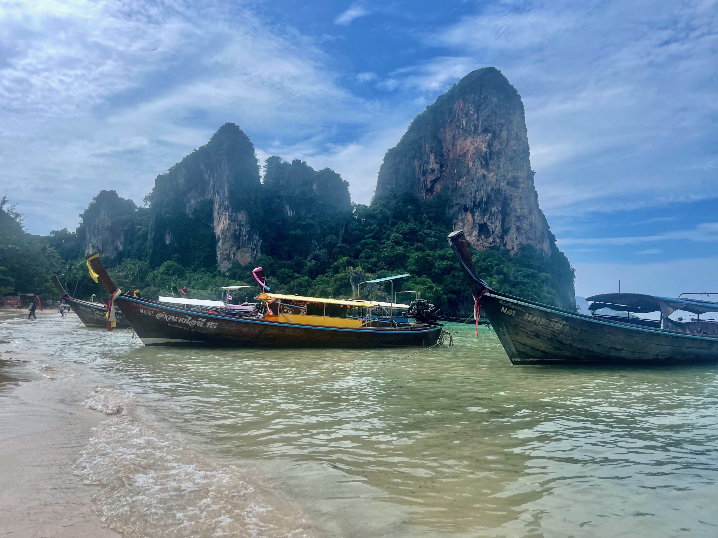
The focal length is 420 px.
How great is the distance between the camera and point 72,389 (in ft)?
20.3

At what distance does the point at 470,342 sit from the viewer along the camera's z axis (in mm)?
18781

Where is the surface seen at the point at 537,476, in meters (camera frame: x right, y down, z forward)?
(1.41, 1.64, 3.32)

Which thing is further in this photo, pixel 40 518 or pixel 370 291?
pixel 370 291

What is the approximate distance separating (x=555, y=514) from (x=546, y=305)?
7864 mm

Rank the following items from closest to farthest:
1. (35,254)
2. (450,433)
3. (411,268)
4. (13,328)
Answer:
(450,433) < (13,328) < (35,254) < (411,268)

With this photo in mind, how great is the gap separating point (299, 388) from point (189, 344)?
733cm

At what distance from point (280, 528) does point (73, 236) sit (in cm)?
9457

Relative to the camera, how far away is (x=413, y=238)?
66.9 metres

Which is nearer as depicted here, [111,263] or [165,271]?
[165,271]

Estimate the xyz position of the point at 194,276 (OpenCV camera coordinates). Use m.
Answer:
(-22.06, 0.96, 56.53)

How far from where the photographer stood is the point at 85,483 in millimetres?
2879

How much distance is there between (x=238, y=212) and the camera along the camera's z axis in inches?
2574

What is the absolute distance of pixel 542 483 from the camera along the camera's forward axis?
3191 millimetres

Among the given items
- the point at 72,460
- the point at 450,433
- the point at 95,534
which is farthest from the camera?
the point at 450,433

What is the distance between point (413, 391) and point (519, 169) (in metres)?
74.8

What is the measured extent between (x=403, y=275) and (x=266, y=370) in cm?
709

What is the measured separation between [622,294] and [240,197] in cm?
6120

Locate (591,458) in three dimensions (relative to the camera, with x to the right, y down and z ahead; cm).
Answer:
(208, 170, 377)

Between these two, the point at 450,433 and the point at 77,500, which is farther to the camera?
the point at 450,433

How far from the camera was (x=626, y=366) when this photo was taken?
10266 mm

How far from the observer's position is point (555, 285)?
70.6m

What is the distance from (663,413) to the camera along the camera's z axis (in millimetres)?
5602
